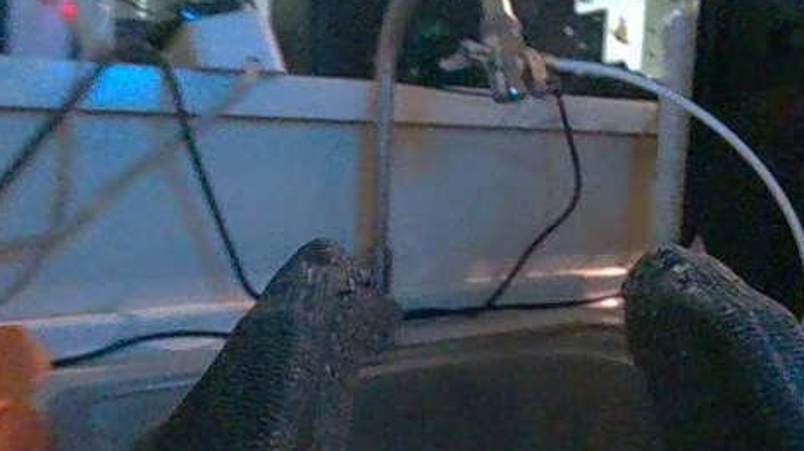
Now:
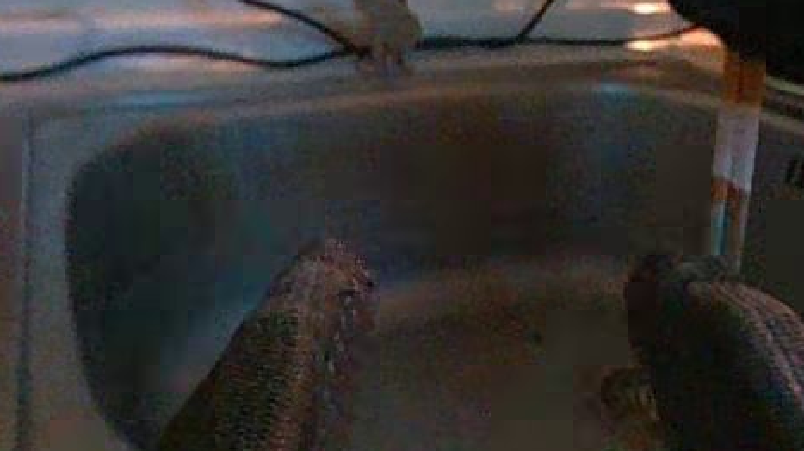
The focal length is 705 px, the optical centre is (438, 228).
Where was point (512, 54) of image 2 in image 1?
[482, 319]
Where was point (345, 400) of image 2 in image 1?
on the gripper
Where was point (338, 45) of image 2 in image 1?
hidden
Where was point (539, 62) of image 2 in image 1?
[505, 328]
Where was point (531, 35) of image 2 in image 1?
[497, 302]
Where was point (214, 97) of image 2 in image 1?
hidden
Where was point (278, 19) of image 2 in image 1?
hidden
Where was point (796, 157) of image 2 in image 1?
hidden
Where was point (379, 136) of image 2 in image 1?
[369, 402]
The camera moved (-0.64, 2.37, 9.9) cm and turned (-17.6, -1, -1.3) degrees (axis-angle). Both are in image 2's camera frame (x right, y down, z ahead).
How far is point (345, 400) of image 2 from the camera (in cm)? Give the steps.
In image 1: it moves with the camera, so can't triangulate
Depth by eye ≈ 8.0 cm
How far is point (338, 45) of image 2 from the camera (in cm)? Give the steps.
In image 1: hidden, so can't triangulate
Depth by eye ≈ 53.0 cm
